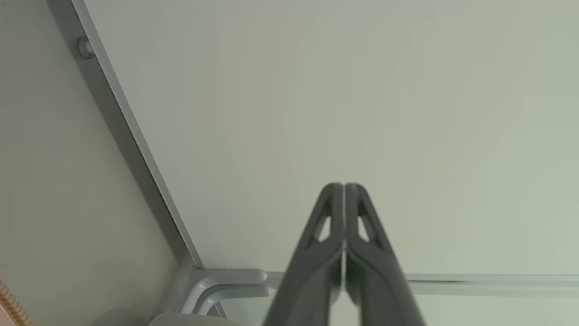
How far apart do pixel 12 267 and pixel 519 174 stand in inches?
32.64

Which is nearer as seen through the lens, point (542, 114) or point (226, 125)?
point (542, 114)

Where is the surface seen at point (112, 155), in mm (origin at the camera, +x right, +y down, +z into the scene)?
(-347, -15, 766)

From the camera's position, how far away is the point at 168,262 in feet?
3.082

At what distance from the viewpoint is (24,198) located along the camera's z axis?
57.7 centimetres

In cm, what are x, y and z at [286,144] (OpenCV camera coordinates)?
(-0.2, -3.5, 67.6)

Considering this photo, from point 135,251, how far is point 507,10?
82.2 cm

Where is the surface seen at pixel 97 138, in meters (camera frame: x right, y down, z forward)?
(-0.357, -0.046, 0.725)

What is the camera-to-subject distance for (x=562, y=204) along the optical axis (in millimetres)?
633

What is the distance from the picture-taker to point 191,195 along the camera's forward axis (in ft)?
2.633

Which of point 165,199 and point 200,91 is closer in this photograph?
point 200,91

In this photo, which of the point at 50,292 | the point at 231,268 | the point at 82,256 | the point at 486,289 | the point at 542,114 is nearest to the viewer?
the point at 542,114

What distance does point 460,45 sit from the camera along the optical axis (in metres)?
0.507

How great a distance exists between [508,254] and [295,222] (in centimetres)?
47.6

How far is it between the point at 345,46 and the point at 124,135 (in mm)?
509

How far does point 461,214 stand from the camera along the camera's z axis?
700mm

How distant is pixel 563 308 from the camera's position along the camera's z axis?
2.604 ft

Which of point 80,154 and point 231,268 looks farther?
point 231,268

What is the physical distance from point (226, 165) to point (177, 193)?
0.146 metres

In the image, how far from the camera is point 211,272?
3.111 ft

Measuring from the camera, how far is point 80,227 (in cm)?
67.7

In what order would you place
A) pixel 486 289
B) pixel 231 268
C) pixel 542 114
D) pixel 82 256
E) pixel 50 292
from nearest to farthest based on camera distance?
pixel 542 114 → pixel 50 292 → pixel 82 256 → pixel 486 289 → pixel 231 268

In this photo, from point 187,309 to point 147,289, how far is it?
11.2 cm
